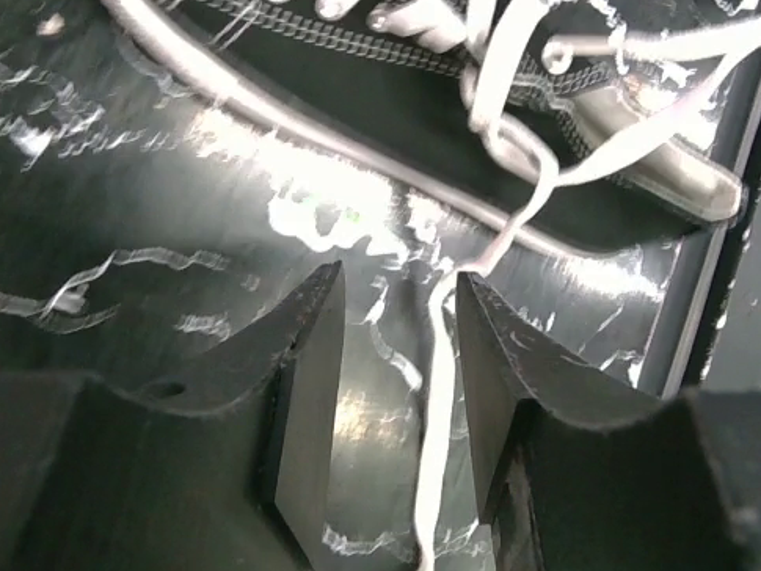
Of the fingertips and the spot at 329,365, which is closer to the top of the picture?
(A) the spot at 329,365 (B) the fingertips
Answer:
B
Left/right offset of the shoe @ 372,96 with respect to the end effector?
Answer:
0.012 m left
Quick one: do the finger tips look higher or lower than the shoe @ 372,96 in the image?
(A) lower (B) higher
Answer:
A
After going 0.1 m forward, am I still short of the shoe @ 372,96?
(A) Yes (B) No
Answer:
B
